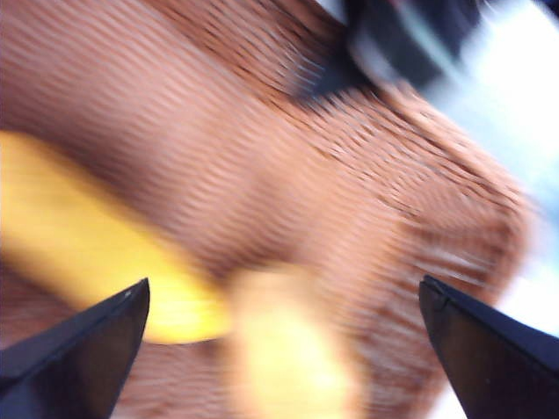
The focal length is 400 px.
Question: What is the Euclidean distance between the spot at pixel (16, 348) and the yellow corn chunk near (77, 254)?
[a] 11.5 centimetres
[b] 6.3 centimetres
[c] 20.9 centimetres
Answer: a

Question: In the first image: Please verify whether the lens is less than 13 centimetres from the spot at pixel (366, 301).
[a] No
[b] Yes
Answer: a

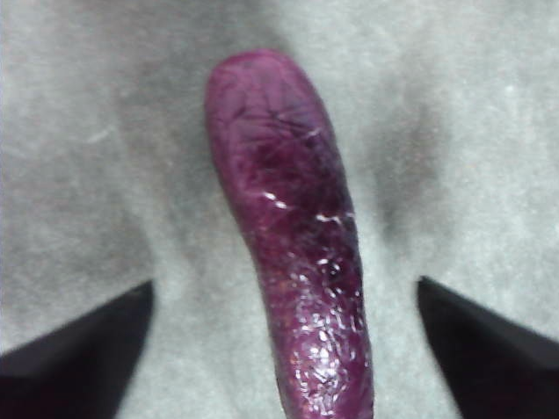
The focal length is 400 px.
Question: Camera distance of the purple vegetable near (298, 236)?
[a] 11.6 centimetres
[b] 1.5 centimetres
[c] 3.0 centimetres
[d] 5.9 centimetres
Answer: a

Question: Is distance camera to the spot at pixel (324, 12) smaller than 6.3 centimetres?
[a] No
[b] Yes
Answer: a

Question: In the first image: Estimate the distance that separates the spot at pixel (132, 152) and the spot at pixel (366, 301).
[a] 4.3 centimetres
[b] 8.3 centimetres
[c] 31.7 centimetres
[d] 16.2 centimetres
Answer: d

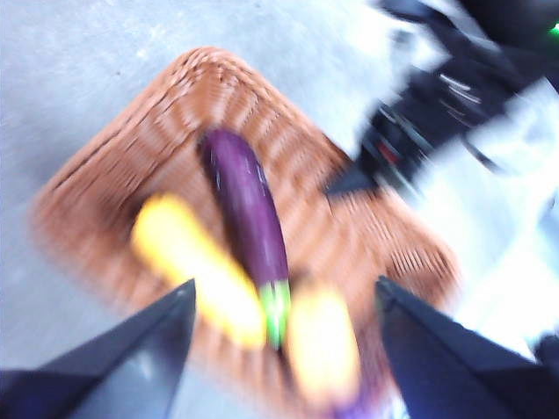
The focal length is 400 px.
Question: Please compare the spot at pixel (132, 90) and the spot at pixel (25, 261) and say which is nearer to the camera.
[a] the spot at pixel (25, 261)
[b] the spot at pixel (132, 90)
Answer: a

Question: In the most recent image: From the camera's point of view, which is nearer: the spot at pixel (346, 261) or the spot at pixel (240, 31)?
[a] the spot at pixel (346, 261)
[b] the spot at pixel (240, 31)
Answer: a

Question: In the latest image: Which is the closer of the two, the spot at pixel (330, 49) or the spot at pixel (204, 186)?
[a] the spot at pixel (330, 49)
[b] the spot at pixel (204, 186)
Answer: b

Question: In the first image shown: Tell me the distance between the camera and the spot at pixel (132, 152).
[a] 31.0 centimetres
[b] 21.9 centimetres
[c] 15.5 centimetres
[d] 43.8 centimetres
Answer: b

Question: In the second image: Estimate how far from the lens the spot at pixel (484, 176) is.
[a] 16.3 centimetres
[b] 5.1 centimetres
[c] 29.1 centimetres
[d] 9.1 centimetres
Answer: a

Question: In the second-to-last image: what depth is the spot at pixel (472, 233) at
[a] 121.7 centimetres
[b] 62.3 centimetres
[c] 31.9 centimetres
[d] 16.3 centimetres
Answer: d

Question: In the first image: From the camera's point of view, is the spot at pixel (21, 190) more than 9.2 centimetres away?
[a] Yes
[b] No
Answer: a

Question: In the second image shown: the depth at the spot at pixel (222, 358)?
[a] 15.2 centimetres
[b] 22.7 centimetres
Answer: a

